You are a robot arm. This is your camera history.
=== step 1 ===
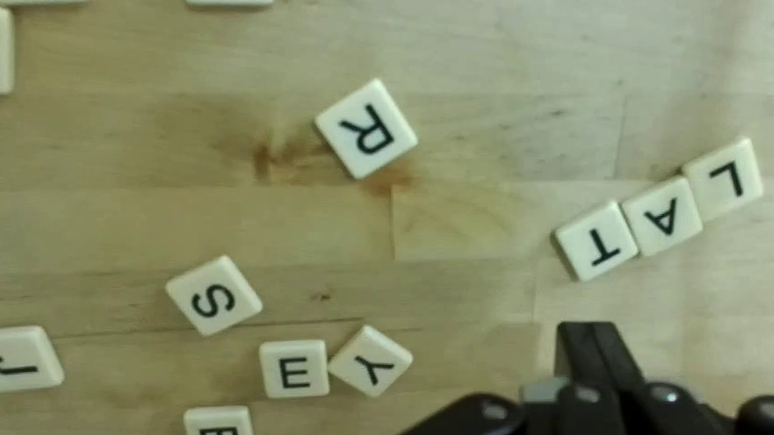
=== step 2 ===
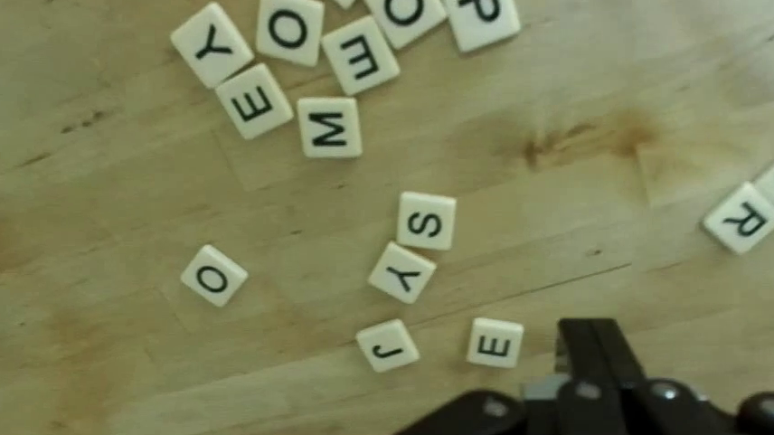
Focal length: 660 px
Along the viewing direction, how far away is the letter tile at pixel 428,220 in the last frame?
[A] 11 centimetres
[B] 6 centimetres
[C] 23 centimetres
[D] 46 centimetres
C
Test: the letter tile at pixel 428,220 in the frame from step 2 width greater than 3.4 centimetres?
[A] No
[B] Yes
A
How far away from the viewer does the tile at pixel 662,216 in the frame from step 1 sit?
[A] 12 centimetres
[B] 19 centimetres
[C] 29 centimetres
B
